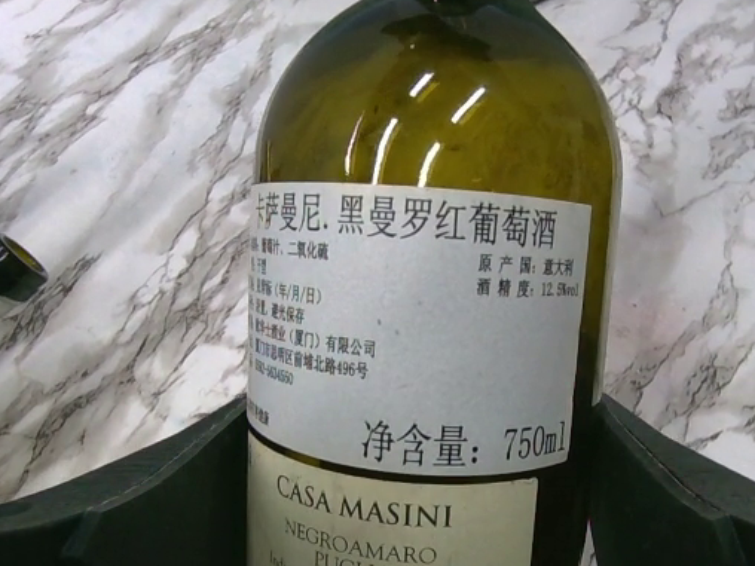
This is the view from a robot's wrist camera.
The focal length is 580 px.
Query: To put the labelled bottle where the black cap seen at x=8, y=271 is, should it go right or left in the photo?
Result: left
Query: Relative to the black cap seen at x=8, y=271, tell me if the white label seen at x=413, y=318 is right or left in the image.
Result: right
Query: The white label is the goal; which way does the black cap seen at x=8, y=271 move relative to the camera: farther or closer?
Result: closer
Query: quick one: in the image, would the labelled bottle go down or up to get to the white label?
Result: down
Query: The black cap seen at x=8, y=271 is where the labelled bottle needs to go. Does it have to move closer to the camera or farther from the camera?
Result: farther
